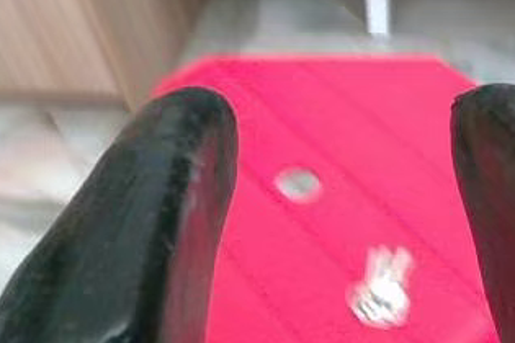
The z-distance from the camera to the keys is 39 centimeters.
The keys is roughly 3 centimeters across.
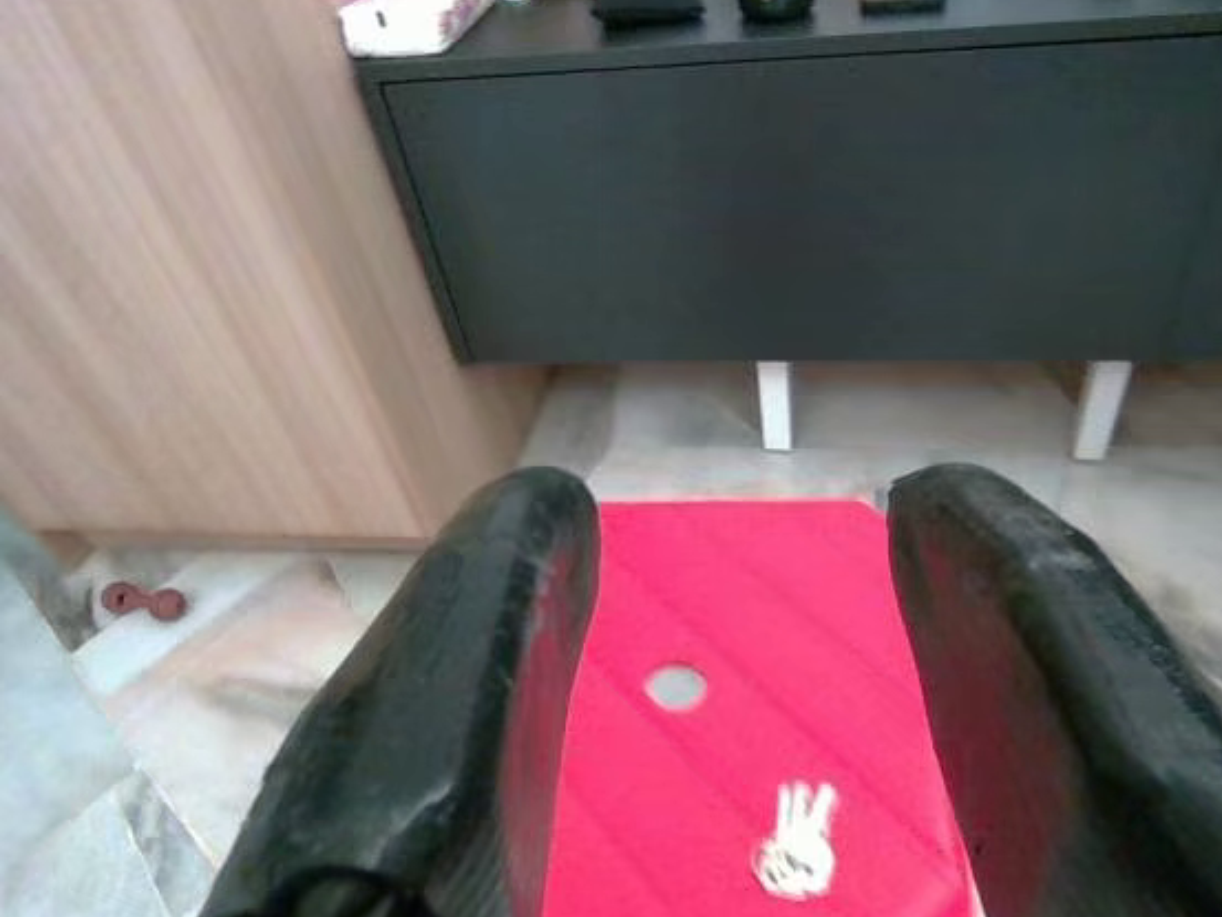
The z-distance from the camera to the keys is 37 centimeters.
